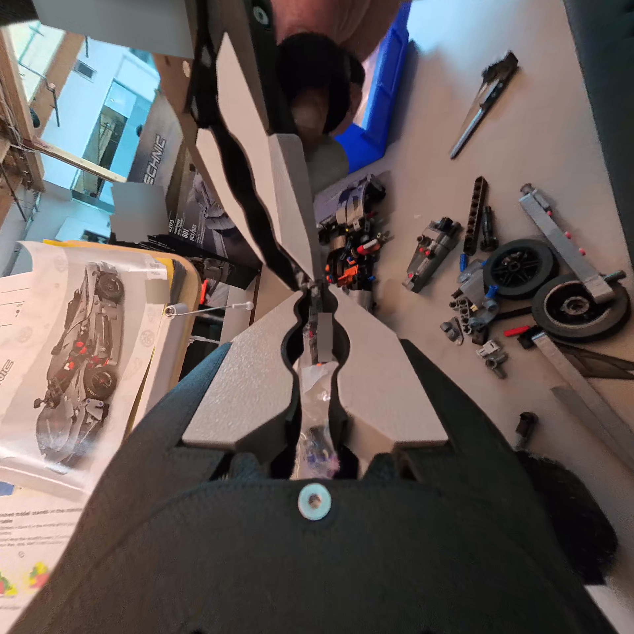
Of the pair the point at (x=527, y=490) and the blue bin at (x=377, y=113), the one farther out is the blue bin at (x=377, y=113).
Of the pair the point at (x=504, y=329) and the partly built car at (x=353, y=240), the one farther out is the partly built car at (x=353, y=240).
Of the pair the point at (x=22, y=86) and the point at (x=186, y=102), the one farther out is the point at (x=22, y=86).
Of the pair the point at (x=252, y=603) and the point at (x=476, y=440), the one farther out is the point at (x=476, y=440).
